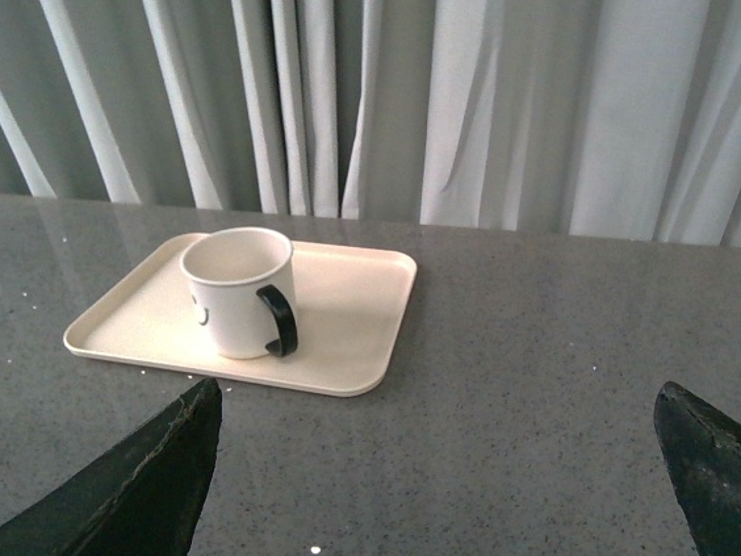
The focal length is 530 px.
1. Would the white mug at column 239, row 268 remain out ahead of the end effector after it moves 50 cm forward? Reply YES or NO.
NO
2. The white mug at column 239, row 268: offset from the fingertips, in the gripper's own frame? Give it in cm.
15.7 cm left, 17.0 cm down and 35.6 cm forward
